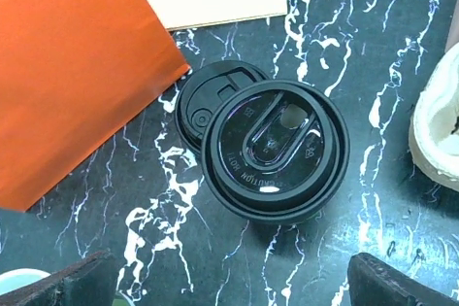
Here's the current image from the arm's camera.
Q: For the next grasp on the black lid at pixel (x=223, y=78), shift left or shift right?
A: Left
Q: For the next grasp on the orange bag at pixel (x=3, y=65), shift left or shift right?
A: Left
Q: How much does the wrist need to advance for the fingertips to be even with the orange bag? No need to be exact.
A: 15 cm
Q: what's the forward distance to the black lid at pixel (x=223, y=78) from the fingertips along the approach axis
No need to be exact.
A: 22 cm
